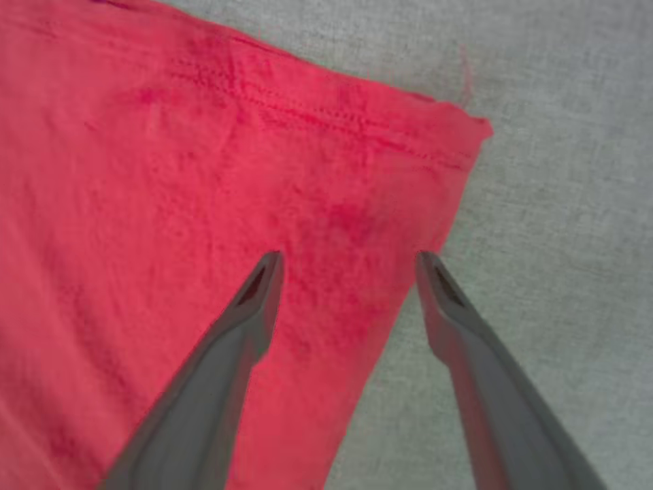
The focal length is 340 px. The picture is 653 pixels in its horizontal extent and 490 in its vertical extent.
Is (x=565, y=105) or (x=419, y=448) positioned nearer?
(x=565, y=105)

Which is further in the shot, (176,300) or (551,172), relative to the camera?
(176,300)

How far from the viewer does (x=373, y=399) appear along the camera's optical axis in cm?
15.0

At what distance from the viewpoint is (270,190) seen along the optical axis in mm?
141

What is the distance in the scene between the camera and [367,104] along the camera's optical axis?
13.2cm

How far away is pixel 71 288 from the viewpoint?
156mm

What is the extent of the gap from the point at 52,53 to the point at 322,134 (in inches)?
4.80

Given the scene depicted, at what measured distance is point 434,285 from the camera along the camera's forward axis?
92mm

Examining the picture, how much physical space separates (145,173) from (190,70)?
1.86 inches

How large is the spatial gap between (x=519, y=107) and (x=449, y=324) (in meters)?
0.101

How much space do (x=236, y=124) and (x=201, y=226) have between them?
45 mm

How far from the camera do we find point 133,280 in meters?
0.153

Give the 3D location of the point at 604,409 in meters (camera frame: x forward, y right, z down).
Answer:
(0.143, 0.128, 0.076)

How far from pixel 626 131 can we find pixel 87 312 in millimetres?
248

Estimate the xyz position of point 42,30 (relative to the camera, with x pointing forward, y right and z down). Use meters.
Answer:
(0.141, -0.122, -0.092)

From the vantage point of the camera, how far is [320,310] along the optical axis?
0.468 ft

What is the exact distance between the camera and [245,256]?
145 mm

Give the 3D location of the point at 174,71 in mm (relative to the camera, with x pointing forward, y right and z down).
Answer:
(139, -63, -72)

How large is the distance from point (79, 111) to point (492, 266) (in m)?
0.188

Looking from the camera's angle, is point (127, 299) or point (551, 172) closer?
point (551, 172)

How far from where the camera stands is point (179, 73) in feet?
0.455
